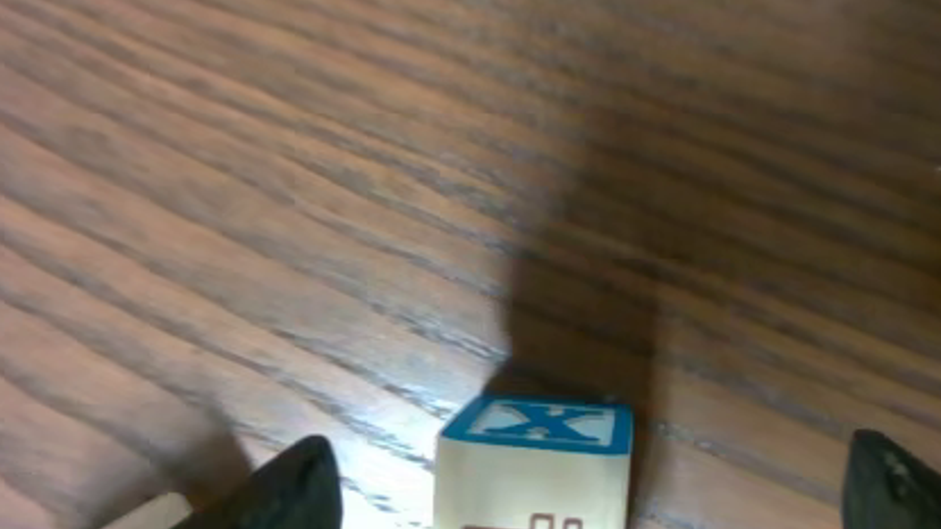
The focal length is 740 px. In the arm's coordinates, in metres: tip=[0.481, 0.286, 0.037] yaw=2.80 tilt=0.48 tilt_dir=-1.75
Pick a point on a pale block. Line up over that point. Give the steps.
Pale block: at (531, 466)
Going straight down, the gripper lands at: (585, 468)
Error right in the image ≈ -0.009 m
Error up in the image ≈ 0.000 m
Image right, in the arm's axes = (cos(yaw), sin(yaw)) = (cos(2.80), sin(2.80)) = (-0.942, 0.335)
Image up, in the arm's axes = (-sin(yaw), cos(yaw)) = (-0.335, -0.942)
Move = error right · image right + error up · image up = -0.009 · (-0.942, 0.335) + 0.000 · (-0.335, -0.942) = (0.008, -0.003) m
Goal = tip + move = (0.481, 0.286) + (0.008, -0.003) = (0.489, 0.283) m
Length of the move = √(0.008² + (-0.003)²) = 0.009 m
Lined up already (within 0.02 m)? 0.009 < 0.02, so yes
